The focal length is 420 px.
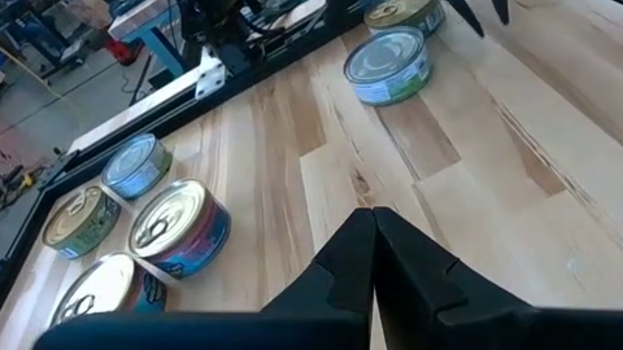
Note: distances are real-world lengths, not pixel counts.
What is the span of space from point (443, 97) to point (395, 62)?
0.06 meters

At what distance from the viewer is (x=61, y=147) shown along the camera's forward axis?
3.60 m

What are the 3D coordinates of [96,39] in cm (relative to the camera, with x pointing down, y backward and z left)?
(-159.2, -498.3, 250.7)

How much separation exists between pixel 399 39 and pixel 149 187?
0.34 metres

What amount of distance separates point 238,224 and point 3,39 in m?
5.68

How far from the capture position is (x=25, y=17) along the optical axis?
4761mm

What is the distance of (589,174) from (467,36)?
212 millimetres

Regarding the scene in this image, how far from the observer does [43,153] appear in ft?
12.20

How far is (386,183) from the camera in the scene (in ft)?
1.11

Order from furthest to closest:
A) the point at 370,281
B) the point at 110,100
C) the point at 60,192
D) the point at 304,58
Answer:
the point at 110,100, the point at 60,192, the point at 304,58, the point at 370,281

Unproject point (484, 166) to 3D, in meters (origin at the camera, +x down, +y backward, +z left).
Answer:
(-0.006, -0.299, -0.127)

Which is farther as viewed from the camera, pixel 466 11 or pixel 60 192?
pixel 60 192

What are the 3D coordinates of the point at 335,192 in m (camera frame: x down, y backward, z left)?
(0.015, -0.363, -0.021)

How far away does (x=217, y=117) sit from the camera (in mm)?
577

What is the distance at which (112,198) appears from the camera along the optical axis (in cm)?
53.3

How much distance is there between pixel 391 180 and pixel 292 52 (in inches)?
11.80

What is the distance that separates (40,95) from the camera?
4912 mm

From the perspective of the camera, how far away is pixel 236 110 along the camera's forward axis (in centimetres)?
56.0

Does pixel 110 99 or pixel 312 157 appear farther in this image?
pixel 110 99

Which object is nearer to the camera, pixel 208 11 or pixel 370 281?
pixel 370 281

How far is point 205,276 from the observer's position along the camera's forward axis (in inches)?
14.83

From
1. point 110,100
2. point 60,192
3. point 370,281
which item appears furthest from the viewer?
point 110,100

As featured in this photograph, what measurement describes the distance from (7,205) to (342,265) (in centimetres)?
404.0
